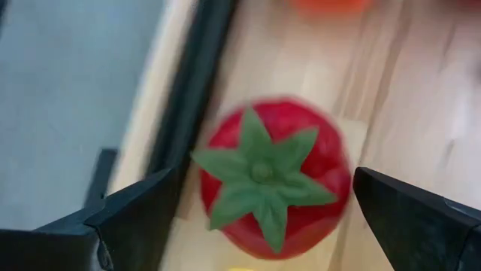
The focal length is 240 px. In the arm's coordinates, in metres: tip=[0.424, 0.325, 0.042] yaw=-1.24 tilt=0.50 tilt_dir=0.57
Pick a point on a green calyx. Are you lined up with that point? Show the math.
Green calyx: pixel (266, 184)
Where the gripper would land: (265, 180)
Error right in the picture ≈ 0.001 m
Error up in the picture ≈ 0.000 m
Picture right, in the arm's axes = (cos(yaw), sin(yaw)) = (cos(-1.24), sin(-1.24)) = (0.325, -0.946)
Picture up, in the arm's axes = (-sin(yaw), cos(yaw)) = (0.946, 0.325)
Move = error right × picture right + error up × picture up = 0.001 × (0.325, -0.946) + 0.000 × (0.946, 0.325) = (0.000, -0.001) m
Target = tip + move = (0.424, 0.325) + (0.000, -0.001) = (0.424, 0.324) m
Distance to move = √(0.000² + (-0.001)²) = 0.001 m
Lined up (within 0.02 m)? 0.001 < 0.02, so yes
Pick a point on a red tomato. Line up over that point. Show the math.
Red tomato: pixel (286, 117)
Where the gripper would land: (265, 180)
Error right in the picture ≈ 0.008 m
Error up in the picture ≈ 0.025 m
Picture right, in the arm's axes = (cos(yaw), sin(yaw)) = (cos(-1.24), sin(-1.24)) = (0.325, -0.946)
Picture up, in the arm's axes = (-sin(yaw), cos(yaw)) = (0.946, 0.325)
Move = error right × picture right + error up × picture up = 0.008 × (0.325, -0.946) + 0.025 × (0.946, 0.325) = (0.026, 0.001) m
Target = tip + move = (0.424, 0.325) + (0.026, 0.001) = (0.450, 0.326) m
Distance to move = √(0.026² + 0.001²) = 0.026 m
Lined up already (within 0.02 m)? 0.026 ≥ 0.02, so no
